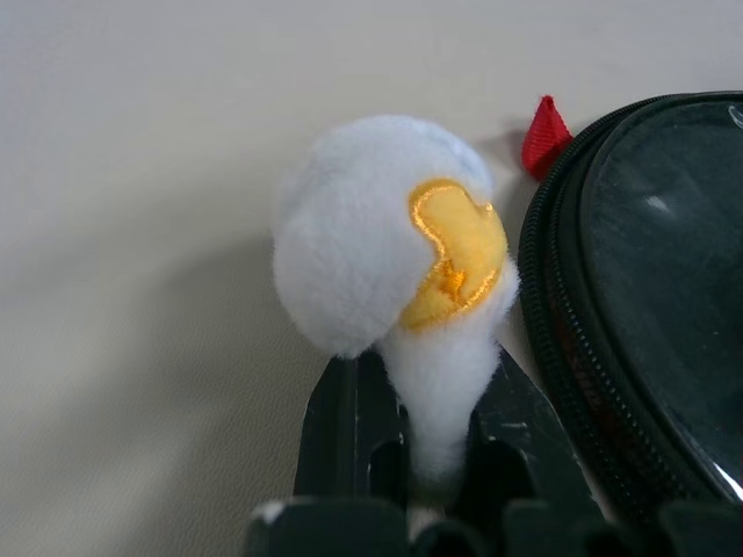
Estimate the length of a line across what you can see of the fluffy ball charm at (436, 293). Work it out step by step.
Actual span: about 3.2 cm
Opposite edges: (326, 357), (507, 252)
Span in the image = sqrt((507 - 326)^2 + (357 - 252)^2) = 209 px
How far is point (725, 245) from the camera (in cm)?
12.6
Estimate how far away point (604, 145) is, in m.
0.123
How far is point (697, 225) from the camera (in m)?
0.128
